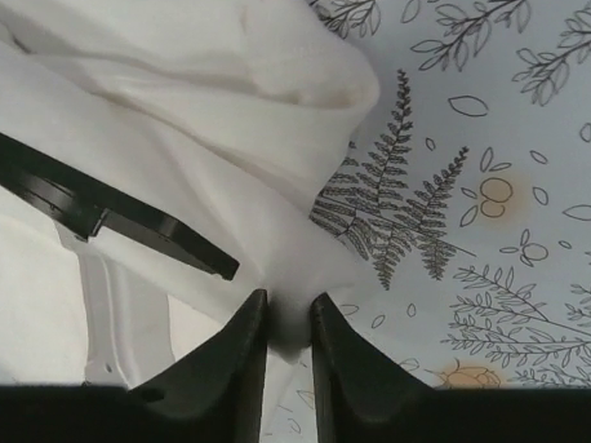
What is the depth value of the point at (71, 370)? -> ~22.2 centimeters.
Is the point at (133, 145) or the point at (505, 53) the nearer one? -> The point at (505, 53).
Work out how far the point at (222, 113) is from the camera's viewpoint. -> ~15.3 centimeters.
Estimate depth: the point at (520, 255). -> ~15.6 centimeters.
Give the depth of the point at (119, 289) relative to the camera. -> ~19.6 centimeters.
